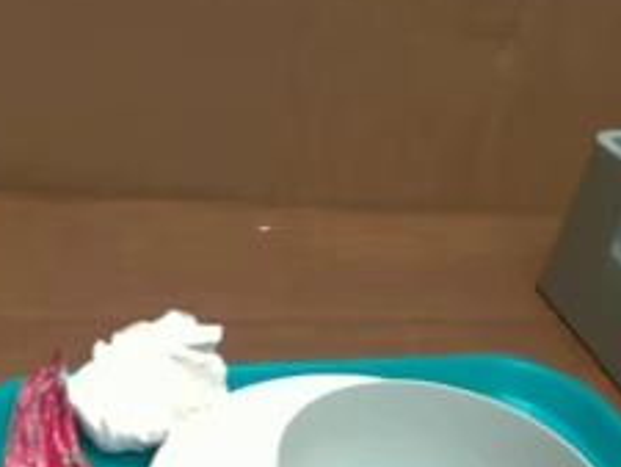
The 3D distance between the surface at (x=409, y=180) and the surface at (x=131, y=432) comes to 0.364 m.
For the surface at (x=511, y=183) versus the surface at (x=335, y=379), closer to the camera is the surface at (x=335, y=379).
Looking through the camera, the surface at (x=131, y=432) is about 0.351 m away.
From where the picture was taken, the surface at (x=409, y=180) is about 0.665 m away.
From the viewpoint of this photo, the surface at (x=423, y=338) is 0.503 m away.
